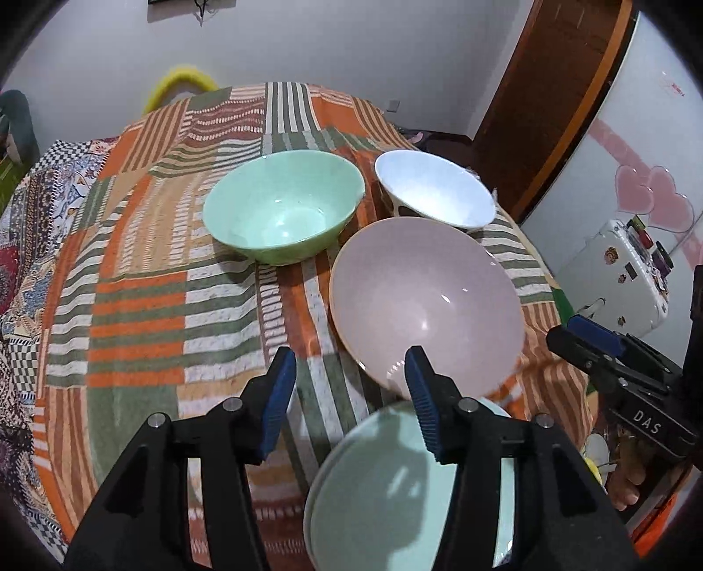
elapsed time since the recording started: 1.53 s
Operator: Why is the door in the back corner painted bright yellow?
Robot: The door in the back corner is actually brown, not bright yellow.
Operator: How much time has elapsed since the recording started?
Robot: 1.53 s have elapsed since the recording started.
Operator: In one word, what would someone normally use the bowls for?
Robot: Serving
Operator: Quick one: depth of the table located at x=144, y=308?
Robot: 0.198 metres
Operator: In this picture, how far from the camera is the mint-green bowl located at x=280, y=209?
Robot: 0.271 metres
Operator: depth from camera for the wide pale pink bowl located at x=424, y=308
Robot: 0.233 metres
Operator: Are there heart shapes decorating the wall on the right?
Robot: Yes, pink hearts.
